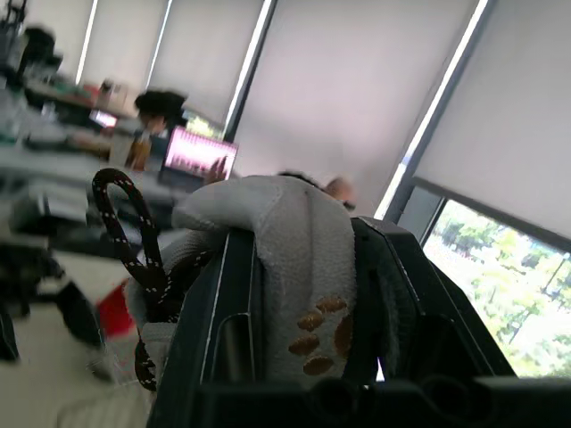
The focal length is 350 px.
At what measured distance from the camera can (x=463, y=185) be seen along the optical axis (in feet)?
3.348

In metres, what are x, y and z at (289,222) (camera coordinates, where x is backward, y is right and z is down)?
(-0.075, 0.001, 0.002)

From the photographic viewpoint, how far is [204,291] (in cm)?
6.5

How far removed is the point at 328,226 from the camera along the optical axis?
8.1 cm

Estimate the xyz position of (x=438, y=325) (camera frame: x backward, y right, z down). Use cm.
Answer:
(-6.1, 2.8, 2.0)

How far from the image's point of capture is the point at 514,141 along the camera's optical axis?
0.910m

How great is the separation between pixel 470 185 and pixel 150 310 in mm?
1077

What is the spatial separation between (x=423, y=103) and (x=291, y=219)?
1.301m

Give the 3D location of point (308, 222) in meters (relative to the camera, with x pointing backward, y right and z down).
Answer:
(-0.078, 0.006, 0.002)

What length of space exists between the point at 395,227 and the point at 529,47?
1128mm

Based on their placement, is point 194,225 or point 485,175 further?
point 485,175

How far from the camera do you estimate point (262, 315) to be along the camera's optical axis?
67mm

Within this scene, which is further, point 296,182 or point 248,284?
point 296,182

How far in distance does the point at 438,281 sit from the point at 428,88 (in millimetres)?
1306

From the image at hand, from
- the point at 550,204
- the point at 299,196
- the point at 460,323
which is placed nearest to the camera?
the point at 460,323

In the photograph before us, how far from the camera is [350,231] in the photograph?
82 millimetres

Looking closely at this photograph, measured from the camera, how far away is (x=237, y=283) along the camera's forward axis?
6.4 centimetres

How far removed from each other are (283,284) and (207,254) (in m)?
0.033

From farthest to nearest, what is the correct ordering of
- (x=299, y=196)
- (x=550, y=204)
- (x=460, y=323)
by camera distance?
(x=550, y=204) > (x=299, y=196) > (x=460, y=323)

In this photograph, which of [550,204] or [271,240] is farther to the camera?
[550,204]

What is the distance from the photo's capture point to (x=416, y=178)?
1.174 meters

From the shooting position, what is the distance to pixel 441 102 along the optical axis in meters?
1.119

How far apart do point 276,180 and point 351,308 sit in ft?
0.115
